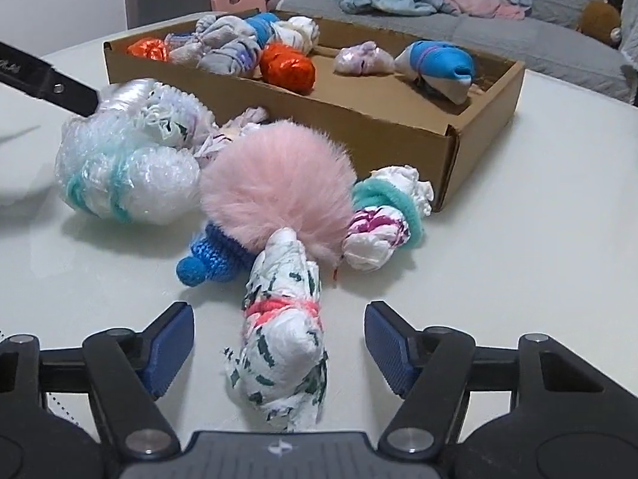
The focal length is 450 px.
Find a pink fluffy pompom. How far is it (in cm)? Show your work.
Location: (276, 184)
Opposite edges: (200, 176), (351, 200)
Size in pixels = √((351 − 200)² + (200 − 176)²) = 153 px
Physical size ≈ 6.2 cm
Distance from the camera = focal length × physical size / size in pixels = 450 × 6.2 / 153 = 18.2 cm
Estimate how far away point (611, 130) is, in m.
0.358
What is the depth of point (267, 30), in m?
0.436
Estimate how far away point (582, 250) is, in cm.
20.8
